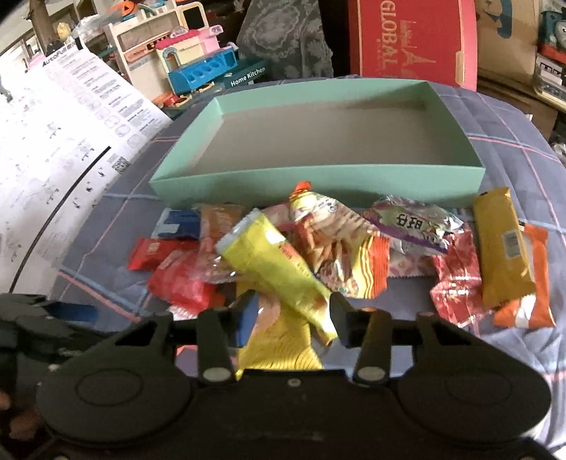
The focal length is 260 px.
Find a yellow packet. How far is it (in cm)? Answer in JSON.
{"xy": [279, 272], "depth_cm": 17.1}
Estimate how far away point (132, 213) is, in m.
0.35
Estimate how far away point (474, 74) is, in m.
0.46
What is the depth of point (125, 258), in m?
0.29
